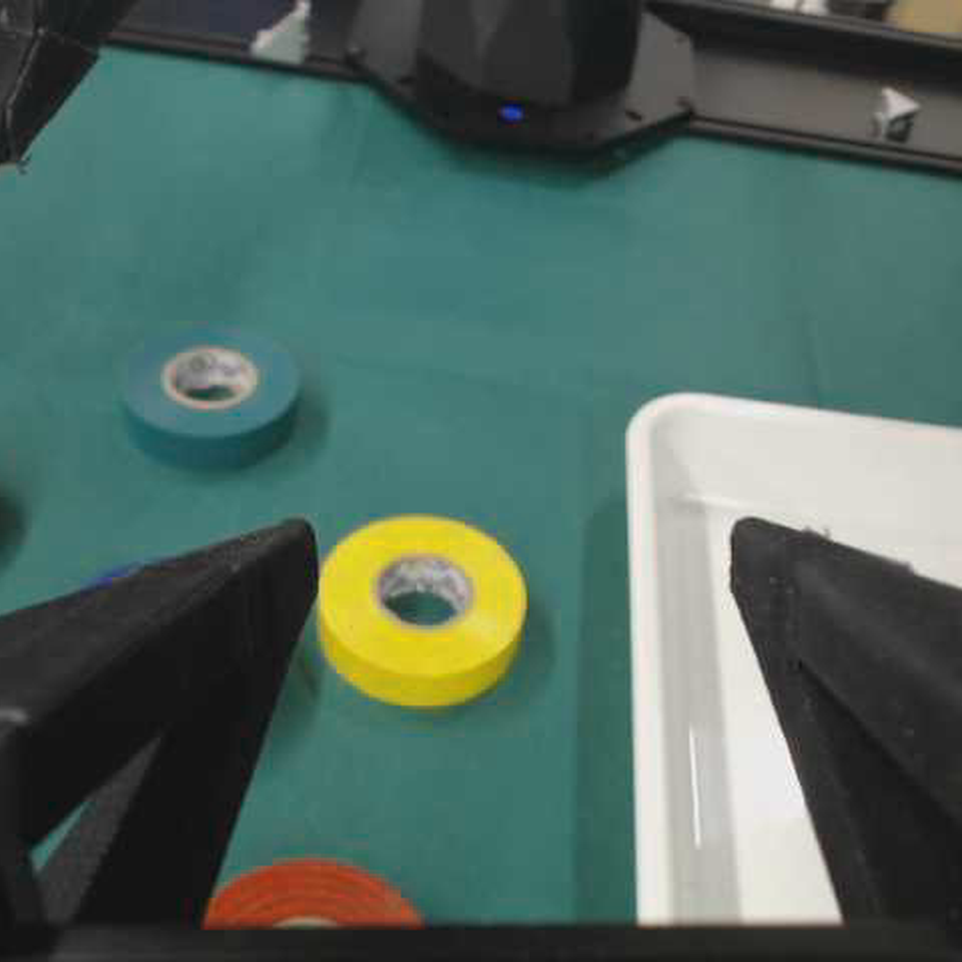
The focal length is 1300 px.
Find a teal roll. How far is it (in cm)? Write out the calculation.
Location: (211, 395)
Endpoints: (125, 397), (297, 397)
Size in pixels = 297 - 125 = 172 px
Physical size ≈ 6.5 cm
Distance = focal length * physical size / size in pixels = 1300 * 6.5 / 172 = 49.1 cm
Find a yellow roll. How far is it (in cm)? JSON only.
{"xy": [421, 666], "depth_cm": 43.1}
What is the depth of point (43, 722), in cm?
8.8
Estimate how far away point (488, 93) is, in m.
0.710
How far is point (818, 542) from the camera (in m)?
0.136
